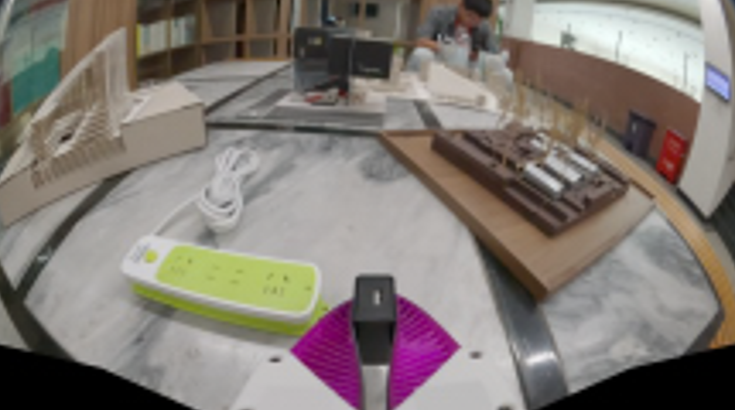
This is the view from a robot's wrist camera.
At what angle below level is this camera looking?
approximately 34 degrees
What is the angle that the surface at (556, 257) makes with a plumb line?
approximately 90 degrees
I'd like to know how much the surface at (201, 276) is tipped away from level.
approximately 1 degree
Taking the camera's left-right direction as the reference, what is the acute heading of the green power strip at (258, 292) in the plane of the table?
approximately 1 degree
